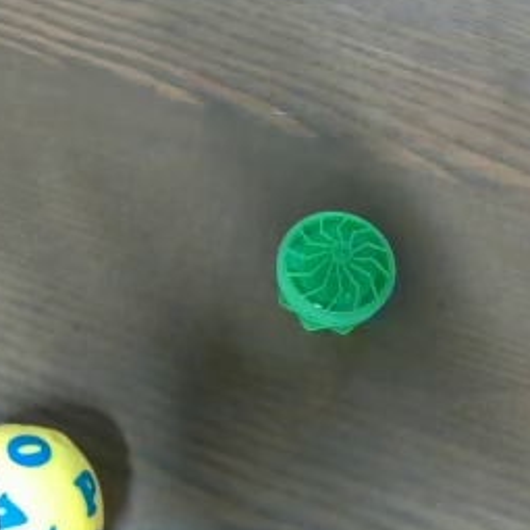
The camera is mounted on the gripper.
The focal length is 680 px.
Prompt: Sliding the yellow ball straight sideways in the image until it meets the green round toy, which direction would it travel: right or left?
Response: right

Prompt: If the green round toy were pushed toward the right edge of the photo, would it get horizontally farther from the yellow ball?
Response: yes

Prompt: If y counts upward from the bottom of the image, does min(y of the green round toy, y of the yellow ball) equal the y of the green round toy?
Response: no

